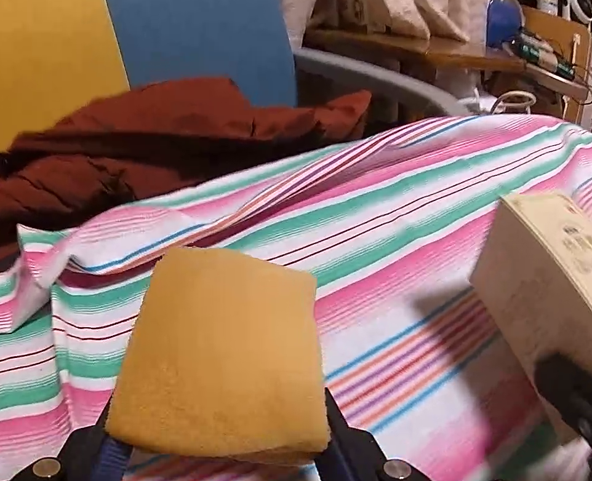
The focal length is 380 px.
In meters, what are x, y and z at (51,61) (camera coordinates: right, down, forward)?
(-0.433, -0.362, 0.549)

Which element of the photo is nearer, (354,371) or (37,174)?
(354,371)

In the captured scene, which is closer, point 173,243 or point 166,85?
point 173,243

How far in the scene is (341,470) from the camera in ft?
0.24

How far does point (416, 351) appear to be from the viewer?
0.16 metres

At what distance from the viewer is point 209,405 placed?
0.08 metres

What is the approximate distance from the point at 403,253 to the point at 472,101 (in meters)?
0.83

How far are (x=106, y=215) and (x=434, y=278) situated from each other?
7.42 inches

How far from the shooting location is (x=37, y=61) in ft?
1.75

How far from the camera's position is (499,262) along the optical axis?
0.15m

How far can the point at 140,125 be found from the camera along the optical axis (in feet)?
1.09

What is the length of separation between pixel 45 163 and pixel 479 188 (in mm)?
390

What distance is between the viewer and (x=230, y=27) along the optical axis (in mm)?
708

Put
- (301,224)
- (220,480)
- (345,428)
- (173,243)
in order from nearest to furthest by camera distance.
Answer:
(345,428) < (220,480) < (173,243) < (301,224)

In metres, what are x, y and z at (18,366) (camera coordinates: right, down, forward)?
(-0.134, 0.059, 0.140)

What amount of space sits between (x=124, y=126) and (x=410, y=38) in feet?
2.93

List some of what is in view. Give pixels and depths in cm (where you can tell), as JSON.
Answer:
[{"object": "striped cloth", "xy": [383, 246], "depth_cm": 22.2}, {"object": "yellow sponge", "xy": [223, 357], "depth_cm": 9.0}, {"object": "box", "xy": [574, 295]}]

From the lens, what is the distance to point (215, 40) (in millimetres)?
701
